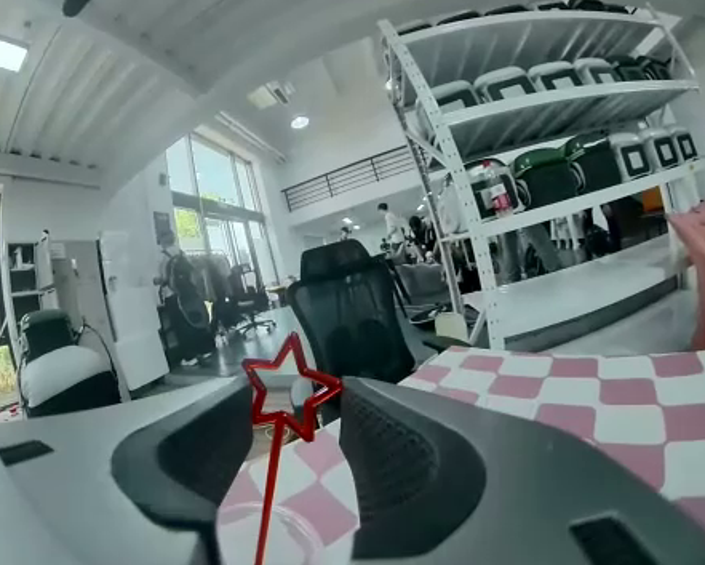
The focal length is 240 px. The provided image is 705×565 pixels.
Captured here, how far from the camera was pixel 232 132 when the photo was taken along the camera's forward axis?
457.9 centimetres

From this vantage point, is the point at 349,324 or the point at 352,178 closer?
the point at 349,324

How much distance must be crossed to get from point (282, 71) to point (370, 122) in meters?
4.899

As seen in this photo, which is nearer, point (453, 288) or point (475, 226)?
point (475, 226)

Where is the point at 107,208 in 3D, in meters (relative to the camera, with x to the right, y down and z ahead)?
(-2.987, -0.876, 1.942)

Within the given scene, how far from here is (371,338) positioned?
115.1 centimetres

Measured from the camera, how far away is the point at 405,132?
132.8 centimetres

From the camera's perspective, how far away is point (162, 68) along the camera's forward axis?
98.0 cm

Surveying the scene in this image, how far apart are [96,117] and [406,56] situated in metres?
2.627

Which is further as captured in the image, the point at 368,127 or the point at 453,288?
the point at 368,127

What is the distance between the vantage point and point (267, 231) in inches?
214.35

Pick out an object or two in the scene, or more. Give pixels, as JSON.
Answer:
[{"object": "star stick", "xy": [267, 528]}]

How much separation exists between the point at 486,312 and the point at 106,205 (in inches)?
149.40

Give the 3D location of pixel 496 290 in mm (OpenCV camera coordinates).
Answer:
(523, 35, 851)

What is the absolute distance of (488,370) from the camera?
45.2 cm

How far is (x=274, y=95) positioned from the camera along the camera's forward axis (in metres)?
4.261

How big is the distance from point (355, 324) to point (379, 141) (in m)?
6.005

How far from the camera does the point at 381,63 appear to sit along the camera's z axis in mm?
4723
